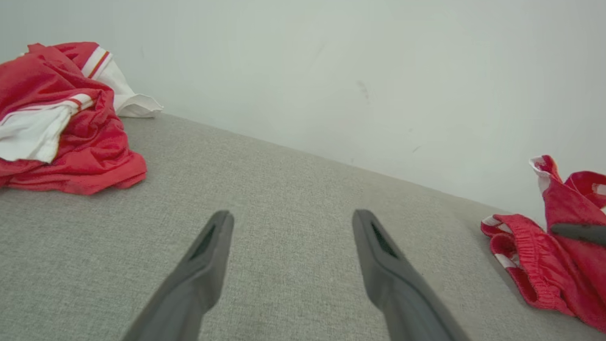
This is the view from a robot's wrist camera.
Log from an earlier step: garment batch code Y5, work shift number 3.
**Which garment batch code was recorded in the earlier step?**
The recorded garment batch code was Y5.

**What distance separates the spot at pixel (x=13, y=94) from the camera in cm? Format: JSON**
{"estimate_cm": 21.8}

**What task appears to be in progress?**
The robot appears to be handling garments.

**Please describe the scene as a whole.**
A grey textured surface extends to a plain pale wall, and its central area is clear. A crumpled heap of red and white fabric lies on the left, and more red fabric with white trim is on the right, where a dark object meets it at the edge of the view. Two blurred dark gripper fingers are visible in the foreground.

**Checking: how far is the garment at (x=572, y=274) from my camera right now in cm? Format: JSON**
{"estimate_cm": 27.1}

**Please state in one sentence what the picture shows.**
The picture shows red and white fabric items lying at the left and right of a grey surface, with two dark gripper fingers in the foreground.

